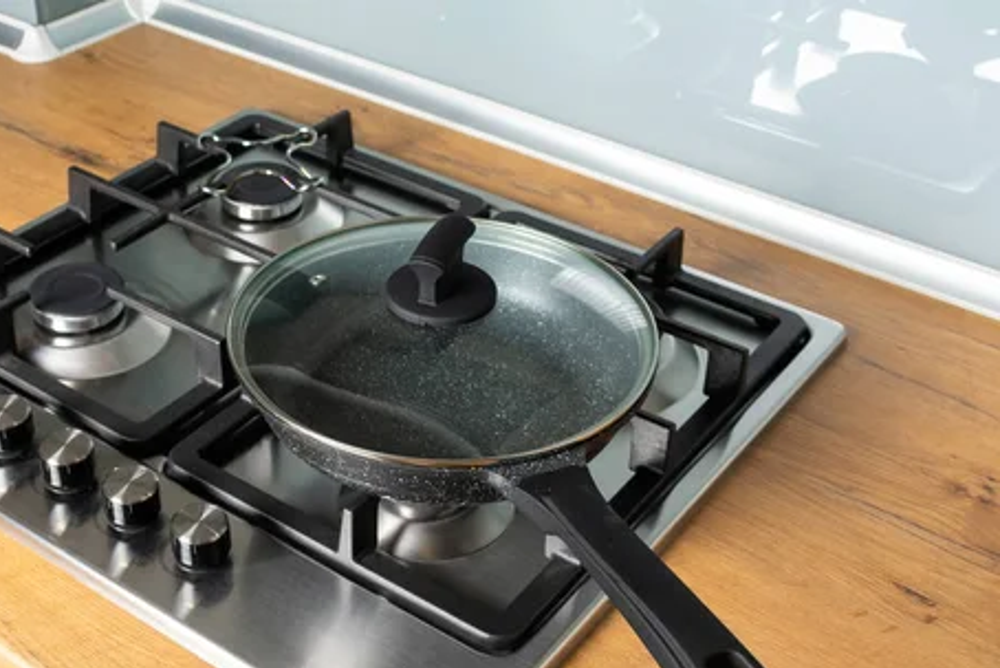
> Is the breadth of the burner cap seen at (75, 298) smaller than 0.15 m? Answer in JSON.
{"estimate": true}
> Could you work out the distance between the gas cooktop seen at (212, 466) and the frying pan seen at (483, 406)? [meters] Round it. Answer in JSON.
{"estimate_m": 0.2}
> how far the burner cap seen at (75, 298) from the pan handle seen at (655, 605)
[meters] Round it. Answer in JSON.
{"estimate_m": 0.5}
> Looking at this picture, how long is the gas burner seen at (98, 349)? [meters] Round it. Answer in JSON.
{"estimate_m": 0.1}
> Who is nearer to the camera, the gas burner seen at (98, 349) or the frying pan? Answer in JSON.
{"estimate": "frying pan"}
